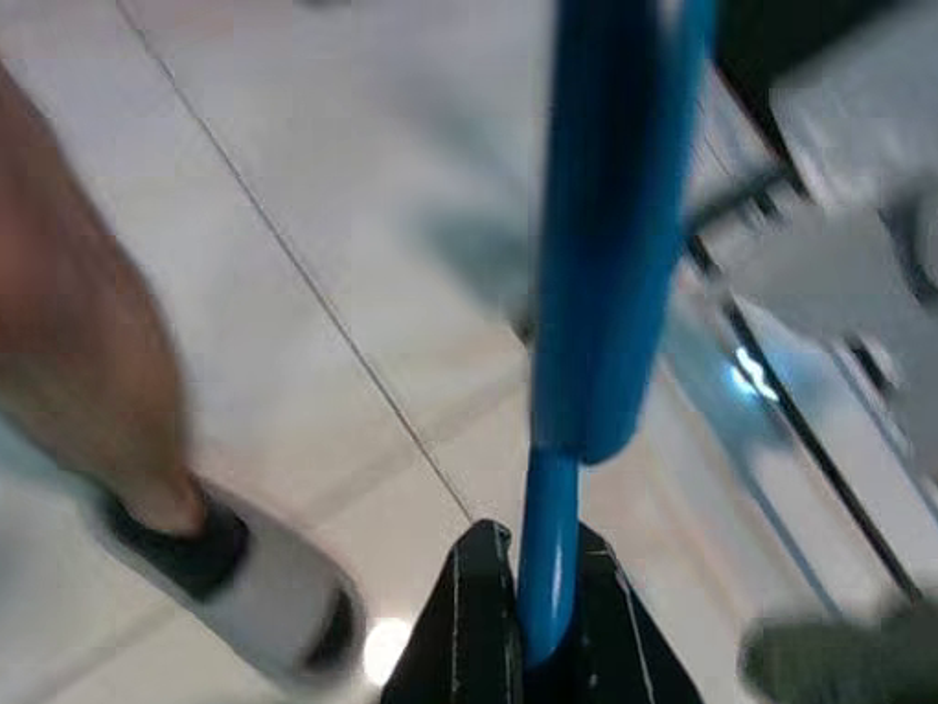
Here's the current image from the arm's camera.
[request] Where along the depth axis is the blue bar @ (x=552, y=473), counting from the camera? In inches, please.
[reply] 3.5 in
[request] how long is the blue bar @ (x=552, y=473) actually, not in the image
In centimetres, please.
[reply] 2.4 cm
